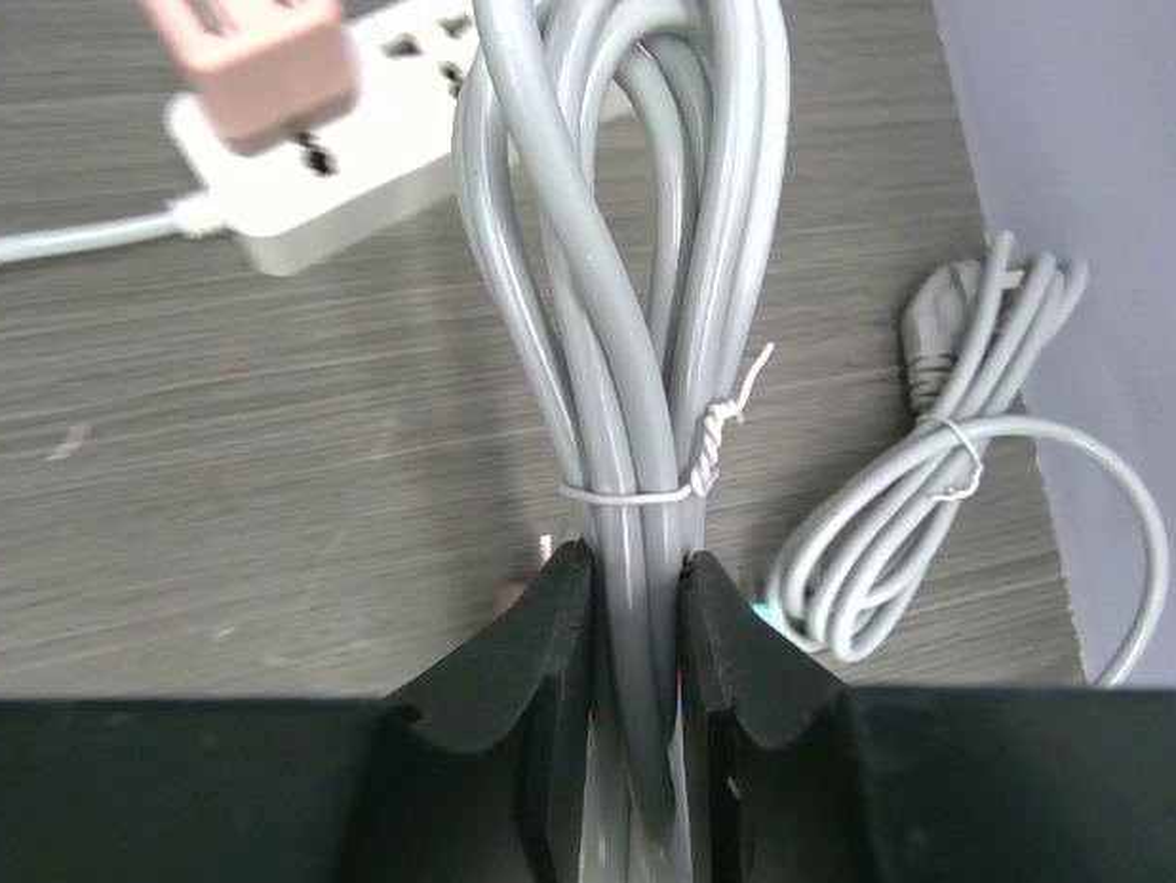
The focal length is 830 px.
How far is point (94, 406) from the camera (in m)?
0.243
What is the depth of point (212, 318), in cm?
25.4
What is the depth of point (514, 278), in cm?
12.4
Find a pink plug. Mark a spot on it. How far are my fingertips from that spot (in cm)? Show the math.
Where the fingertips would meet: pixel (633, 567), depth ≈ 14.9 cm
Pink plug: pixel (259, 48), depth ≈ 19.5 cm
Ahead = object depth - fingertip depth = 19.5 - 14.9 = 4.6 cm
Right of the fingertips ≈ -9.0 cm
Down from the fingertips ≈ -11.8 cm
Distance = √(ahead² + right² + down²) = √(4.6² + (-9.0)² + (-11.8)²) = 15.5 cm
